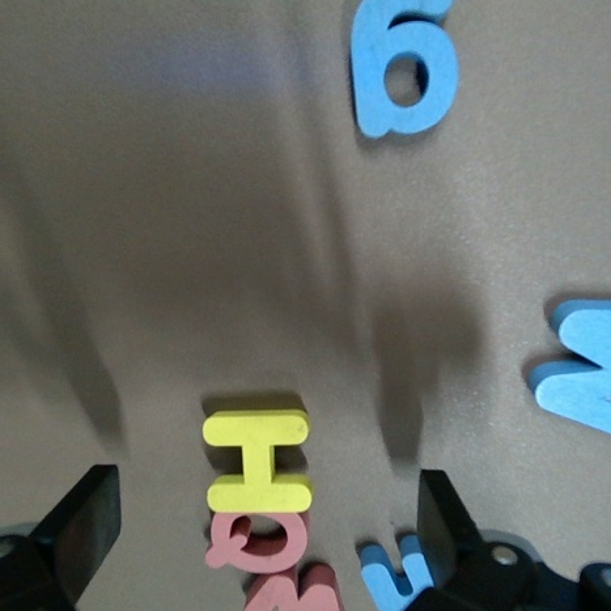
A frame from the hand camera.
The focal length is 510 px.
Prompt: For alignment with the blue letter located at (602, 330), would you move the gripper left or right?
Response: Looks like right.

